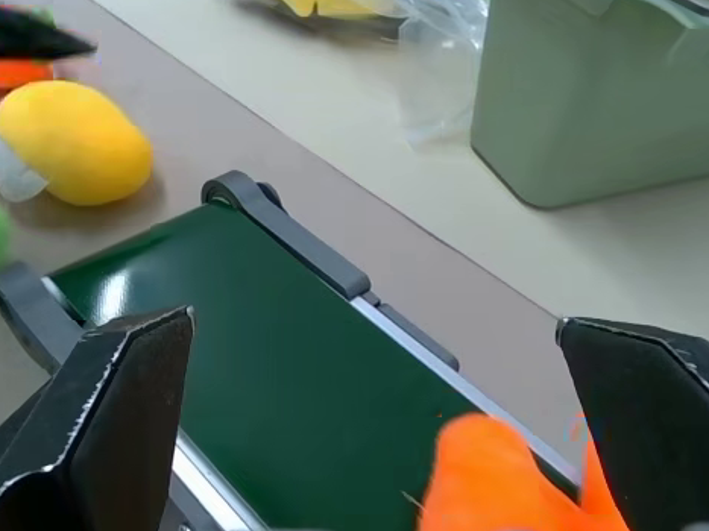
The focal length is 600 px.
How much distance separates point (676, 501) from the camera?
7.3cm

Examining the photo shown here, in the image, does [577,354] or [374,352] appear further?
[374,352]

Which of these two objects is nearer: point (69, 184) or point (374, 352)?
point (374, 352)

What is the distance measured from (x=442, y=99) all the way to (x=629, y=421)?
0.420 meters

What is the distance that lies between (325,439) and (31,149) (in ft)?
0.810

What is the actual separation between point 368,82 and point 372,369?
339 millimetres

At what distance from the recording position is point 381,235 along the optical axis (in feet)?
1.207

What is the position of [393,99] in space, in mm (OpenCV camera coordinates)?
(31, -134, 492)

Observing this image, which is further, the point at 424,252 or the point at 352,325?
the point at 424,252

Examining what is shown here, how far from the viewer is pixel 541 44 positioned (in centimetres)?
33.5

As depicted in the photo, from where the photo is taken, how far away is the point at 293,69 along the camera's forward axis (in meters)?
0.507

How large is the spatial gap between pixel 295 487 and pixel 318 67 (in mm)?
408

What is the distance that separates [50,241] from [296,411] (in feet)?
0.644

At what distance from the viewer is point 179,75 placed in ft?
1.567

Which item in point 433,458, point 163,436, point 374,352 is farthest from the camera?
point 374,352

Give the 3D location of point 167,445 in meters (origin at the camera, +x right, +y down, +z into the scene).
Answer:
(-0.027, 0.026, 0.085)

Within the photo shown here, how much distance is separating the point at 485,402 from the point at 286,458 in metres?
0.076

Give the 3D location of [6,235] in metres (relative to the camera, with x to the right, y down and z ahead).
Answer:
(-0.172, -0.015, 0.292)

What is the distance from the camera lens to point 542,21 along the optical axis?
0.327 meters

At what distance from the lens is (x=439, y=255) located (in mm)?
362

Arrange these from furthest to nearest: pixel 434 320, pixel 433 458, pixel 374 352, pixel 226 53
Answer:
pixel 226 53, pixel 434 320, pixel 374 352, pixel 433 458

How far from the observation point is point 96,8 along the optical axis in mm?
550

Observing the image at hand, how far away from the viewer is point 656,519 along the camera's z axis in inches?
3.05
